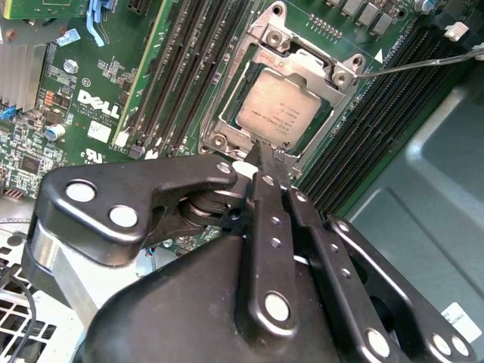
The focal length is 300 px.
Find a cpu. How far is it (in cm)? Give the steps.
Position in the image: (275, 110)
Edges: (248, 93), (306, 128)
Apparent span = sqrt((306 - 248)^2 + (128 - 93)^2) = 68 px
Real span: about 4.3 cm
Distance from the camera = focal length * real span / apparent span = 300 * 4.3 / 68 = 19.0 cm
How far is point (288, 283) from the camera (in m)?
0.070
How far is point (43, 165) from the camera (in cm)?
20.7
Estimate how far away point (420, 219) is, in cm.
17.1
